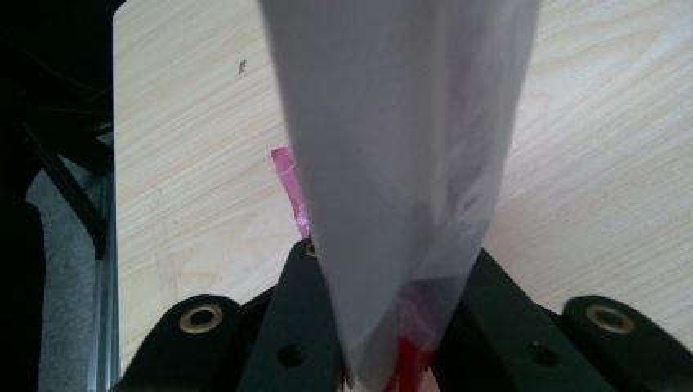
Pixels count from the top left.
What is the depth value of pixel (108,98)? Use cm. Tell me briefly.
Estimated at 114.9 cm.
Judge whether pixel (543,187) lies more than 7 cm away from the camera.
Yes
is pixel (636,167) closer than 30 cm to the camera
Yes
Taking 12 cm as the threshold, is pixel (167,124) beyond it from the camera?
Yes
